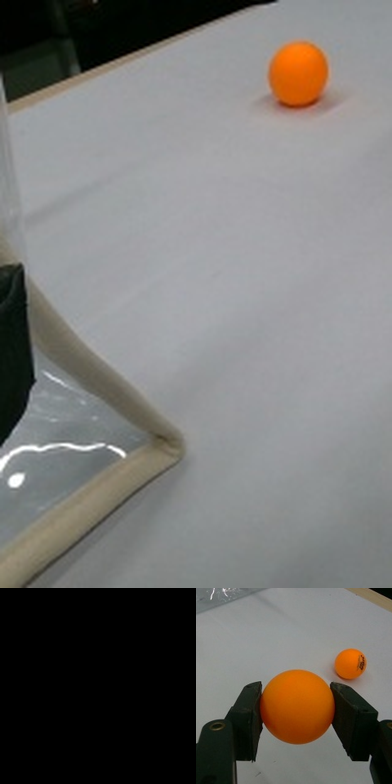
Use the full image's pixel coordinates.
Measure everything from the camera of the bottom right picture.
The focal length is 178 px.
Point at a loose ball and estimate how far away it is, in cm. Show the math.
Location: (351, 663)
Edges: (334, 664), (366, 664)
Size in pixels = 366 − 334 = 32 px
Physical size ≈ 3.8 cm
Distance = focal length × physical size / size in pixels = 178 × 3.8 / 32 = 21.1 cm
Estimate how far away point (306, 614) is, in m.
0.322
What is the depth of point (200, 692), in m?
0.214
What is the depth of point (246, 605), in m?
0.322
